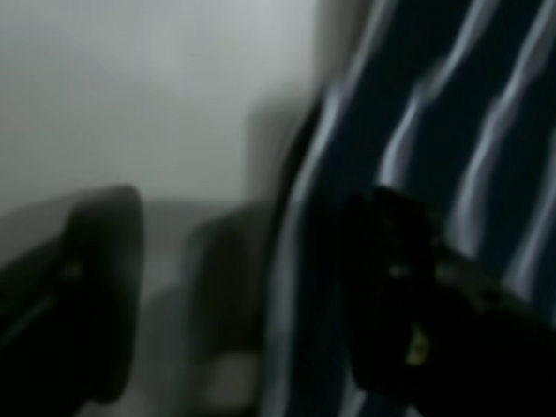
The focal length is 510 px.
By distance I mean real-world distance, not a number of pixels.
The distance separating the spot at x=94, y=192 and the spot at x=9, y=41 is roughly 35 mm.
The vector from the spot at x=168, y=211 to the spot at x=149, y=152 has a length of 14 mm.
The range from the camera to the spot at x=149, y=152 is 118 mm.
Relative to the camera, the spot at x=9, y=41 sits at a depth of 106 mm.
